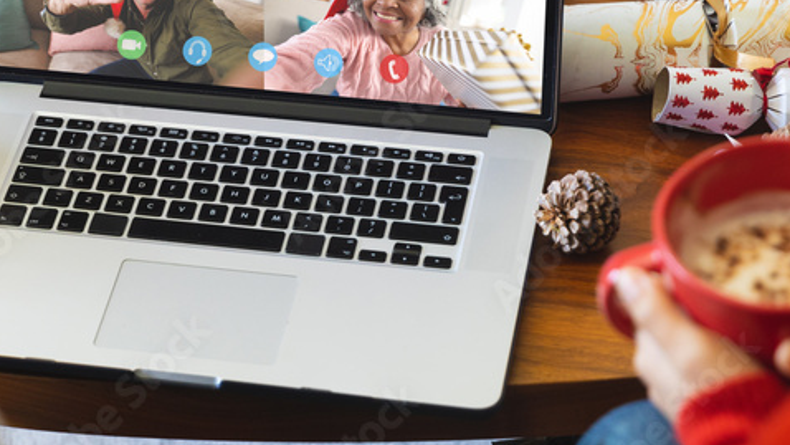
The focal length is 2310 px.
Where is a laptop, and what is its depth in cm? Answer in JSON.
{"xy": [250, 63], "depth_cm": 141.8}
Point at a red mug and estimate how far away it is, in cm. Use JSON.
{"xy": [764, 177], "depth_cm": 108.1}
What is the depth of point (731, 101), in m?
1.378
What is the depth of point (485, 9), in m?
1.374
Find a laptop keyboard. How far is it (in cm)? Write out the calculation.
Position in the image: (242, 191)
Edge pixels: (14, 171), (466, 207)
Apparent size = sqrt((466 - 14)^2 + (207 - 171)^2) = 453 px
Real size: about 26.9 cm
Depth = focal length * real size / apparent size = 2310 * 26.9 / 453 = 137.2 cm
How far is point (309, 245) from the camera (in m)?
1.336
